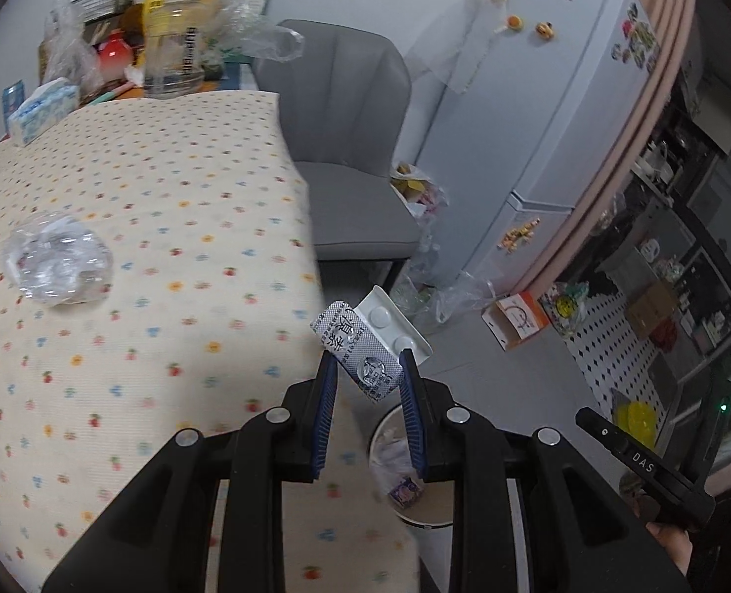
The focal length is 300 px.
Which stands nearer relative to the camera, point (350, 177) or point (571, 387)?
point (350, 177)

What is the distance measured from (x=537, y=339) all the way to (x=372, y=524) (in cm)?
145.1

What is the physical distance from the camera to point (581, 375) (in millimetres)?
1244

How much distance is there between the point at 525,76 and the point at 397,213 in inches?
24.06

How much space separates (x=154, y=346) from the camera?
0.135m

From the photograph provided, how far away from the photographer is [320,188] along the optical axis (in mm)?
798

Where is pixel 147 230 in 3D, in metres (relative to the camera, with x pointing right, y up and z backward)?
(-0.163, 0.047, -0.181)

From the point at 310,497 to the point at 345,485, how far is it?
0.019 meters

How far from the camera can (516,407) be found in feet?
3.399

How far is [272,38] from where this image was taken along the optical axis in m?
0.391

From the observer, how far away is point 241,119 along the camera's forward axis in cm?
33.6

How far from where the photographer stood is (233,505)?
0.046m

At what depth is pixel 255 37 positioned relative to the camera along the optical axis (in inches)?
14.56

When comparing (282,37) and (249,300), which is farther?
(282,37)

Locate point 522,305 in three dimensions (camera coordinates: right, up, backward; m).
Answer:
(0.713, -0.046, -1.252)

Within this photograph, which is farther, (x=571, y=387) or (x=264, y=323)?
(x=571, y=387)

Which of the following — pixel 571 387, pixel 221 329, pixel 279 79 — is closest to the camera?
pixel 221 329

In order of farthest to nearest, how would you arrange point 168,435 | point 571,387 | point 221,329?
point 571,387
point 221,329
point 168,435

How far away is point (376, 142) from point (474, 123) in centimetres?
36.5

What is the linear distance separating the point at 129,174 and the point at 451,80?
1060 millimetres

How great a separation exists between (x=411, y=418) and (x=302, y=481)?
3.8cm

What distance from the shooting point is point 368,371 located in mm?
125

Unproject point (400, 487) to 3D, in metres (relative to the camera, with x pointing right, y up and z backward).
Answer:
(0.078, -0.438, -0.592)
